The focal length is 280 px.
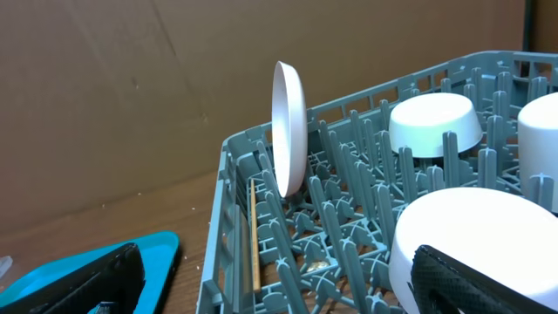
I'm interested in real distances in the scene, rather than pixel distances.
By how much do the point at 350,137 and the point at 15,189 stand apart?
77.3 centimetres

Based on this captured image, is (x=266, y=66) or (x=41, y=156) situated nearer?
(x=266, y=66)

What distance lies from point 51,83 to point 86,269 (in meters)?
0.653

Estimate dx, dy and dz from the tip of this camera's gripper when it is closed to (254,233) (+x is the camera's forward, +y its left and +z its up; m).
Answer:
(0.271, 0.029, -0.065)

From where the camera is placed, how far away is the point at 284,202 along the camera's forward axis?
1.404 feet

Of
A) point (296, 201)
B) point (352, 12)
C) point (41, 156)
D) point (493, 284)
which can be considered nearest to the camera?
point (493, 284)

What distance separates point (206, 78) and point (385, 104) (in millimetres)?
343

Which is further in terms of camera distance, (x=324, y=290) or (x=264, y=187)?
(x=264, y=187)

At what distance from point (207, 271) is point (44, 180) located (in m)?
0.656

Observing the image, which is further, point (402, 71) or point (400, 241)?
point (402, 71)

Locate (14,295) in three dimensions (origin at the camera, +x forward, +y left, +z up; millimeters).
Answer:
(444, 413, -220)

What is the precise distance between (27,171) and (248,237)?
61.0 cm

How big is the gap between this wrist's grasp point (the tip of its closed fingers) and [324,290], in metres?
0.195

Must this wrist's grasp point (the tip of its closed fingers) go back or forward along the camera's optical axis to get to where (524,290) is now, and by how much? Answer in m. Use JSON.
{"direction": "forward", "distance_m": 0.052}

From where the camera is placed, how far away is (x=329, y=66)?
0.562m

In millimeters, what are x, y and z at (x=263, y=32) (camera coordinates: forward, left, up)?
(531, 24, 232)

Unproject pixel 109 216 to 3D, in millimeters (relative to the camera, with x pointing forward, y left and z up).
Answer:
(611, 364, -132)

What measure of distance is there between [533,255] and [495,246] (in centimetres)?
1.7

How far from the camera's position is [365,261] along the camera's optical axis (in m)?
0.270

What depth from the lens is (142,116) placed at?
59.3 centimetres

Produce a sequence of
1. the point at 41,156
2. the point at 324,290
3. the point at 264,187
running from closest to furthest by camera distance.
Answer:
the point at 324,290 < the point at 264,187 < the point at 41,156

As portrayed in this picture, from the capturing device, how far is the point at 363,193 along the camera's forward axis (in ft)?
1.091

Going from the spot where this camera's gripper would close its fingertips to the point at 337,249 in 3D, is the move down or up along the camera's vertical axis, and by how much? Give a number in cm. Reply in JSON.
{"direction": "down", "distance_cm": 5.9}

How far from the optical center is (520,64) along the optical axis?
43.5 cm

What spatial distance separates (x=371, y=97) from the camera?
0.497 m

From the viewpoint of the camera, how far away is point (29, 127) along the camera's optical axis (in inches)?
23.54

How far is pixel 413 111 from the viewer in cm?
37.7
